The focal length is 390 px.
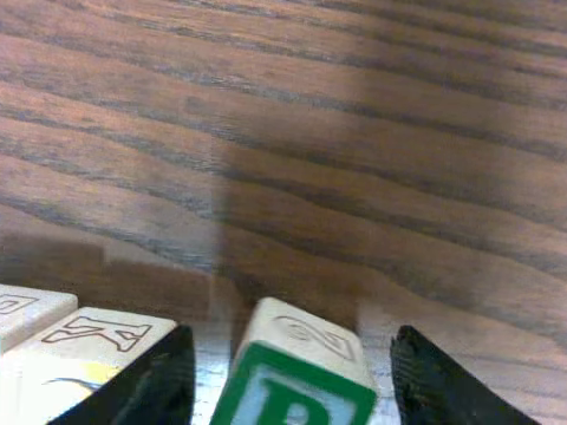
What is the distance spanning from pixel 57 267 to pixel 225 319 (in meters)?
0.050

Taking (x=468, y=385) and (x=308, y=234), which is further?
(x=308, y=234)

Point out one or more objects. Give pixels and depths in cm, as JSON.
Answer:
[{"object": "green-lettered cube", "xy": [285, 396], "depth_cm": 7.7}, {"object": "tabletop", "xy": [405, 155], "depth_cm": 10.4}]

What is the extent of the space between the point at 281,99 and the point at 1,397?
0.095m

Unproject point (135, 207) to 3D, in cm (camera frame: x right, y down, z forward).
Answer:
(-4.2, -0.2, 10.8)

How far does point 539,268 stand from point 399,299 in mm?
40

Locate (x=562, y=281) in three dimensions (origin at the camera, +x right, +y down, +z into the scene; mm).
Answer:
(79, 19, 106)

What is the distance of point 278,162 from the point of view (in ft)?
0.347

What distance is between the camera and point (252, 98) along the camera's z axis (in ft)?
0.344

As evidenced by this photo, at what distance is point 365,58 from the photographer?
103 mm

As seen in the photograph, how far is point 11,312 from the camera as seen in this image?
0.094 meters

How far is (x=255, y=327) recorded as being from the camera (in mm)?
87

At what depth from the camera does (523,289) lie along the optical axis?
10.6 centimetres

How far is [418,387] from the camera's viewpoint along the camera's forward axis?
0.249 ft

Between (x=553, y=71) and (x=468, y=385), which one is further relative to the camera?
(x=553, y=71)

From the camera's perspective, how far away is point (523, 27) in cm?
10.1

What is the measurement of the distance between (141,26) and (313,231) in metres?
0.073
